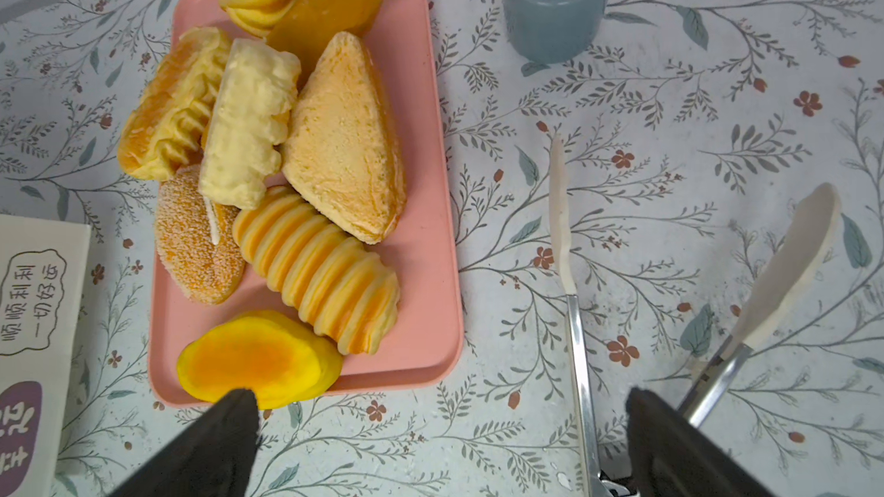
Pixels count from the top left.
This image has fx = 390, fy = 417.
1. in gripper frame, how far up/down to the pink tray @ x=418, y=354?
Down: 140 mm
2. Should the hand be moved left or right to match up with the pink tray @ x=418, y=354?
Left
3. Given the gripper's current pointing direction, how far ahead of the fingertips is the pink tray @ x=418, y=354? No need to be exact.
About 143 mm
